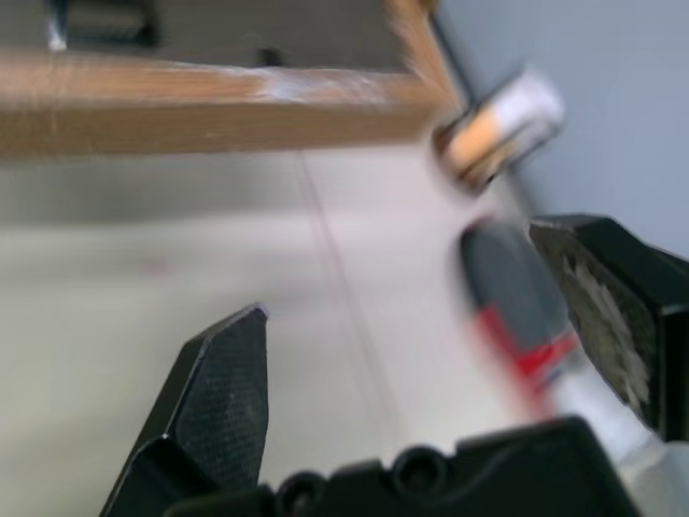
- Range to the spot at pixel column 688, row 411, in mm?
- About 64 millimetres.
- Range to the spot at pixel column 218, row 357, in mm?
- About 87 millimetres.
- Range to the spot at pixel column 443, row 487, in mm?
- About 50 millimetres.
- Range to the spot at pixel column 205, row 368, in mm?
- About 82 millimetres.
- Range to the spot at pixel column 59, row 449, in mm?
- About 178 millimetres.
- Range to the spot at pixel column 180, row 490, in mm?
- About 70 millimetres.
